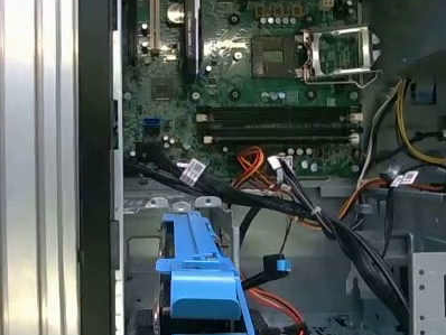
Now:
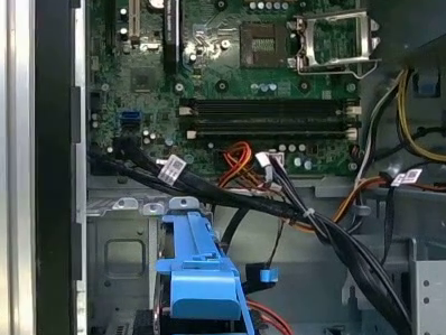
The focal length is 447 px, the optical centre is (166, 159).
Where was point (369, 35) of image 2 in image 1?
[370, 48]
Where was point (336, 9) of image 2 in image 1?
[340, 24]
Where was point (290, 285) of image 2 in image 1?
[298, 277]
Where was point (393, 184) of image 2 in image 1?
[393, 184]
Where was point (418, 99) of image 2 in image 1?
[415, 106]
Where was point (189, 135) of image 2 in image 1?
[206, 139]
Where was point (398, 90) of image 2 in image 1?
[397, 97]
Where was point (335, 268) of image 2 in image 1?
[340, 261]
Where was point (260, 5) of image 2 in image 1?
[270, 20]
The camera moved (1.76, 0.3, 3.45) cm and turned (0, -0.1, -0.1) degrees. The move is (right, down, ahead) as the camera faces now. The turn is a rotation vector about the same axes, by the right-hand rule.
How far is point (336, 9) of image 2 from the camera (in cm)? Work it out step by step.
Same point in image 1: (340, 24)
Lens distortion: small
With the camera's turn undone = (340, 24) rotated by (0, 0.1, 0.1) degrees = (341, 24)
Shift in y = 24 - 9 = 15 px
Pixels from centre = 24 - 159 = -135 px
Depth = (focal length × move down - pixels from centre × move ahead) / shift = (447 × 0.3 - (-135) × 3.45) / 15 = (134.1 - (-465.75)) / 15 = 599.85 / 15 = 40.0 cm
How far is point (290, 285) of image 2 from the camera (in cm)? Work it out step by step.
Same point in image 1: (298, 277)
Lens distortion: small
With the camera's turn undone = (298, 277) rotated by (0, 0.1, 0.1) degrees = (299, 277)
Shift in x = 299 - 290 = 9 px, too small to triangulate
Estimated depth ≈ 41.8 cm
